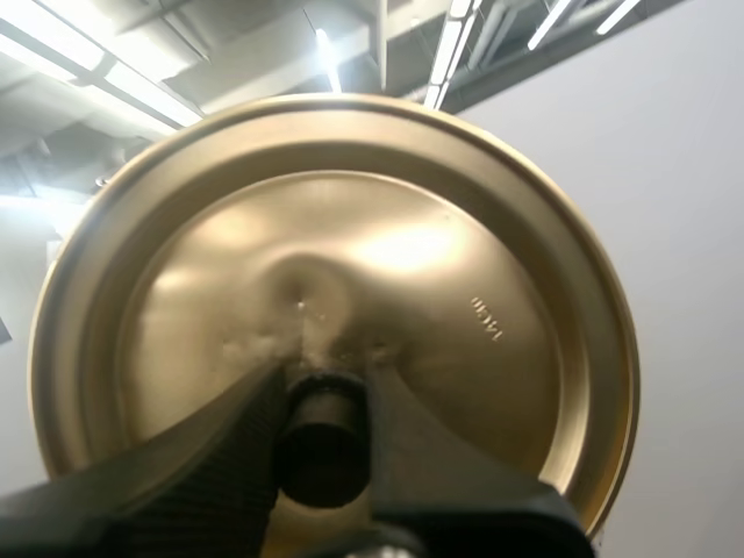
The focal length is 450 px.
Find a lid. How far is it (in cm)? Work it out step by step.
Position in the image: (316, 227)
Opposite edges: (55, 268), (631, 331)
Apparent size = √((631 − 55)² + (331 − 268)²) = 579 px
Physical size ≈ 15.8 cm
Distance from the camera = focal length × physical size / apparent size = 450 × 15.8 / 579 = 12.3 cm
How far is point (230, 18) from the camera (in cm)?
217.6
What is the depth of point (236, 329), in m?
0.134
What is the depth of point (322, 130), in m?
0.122
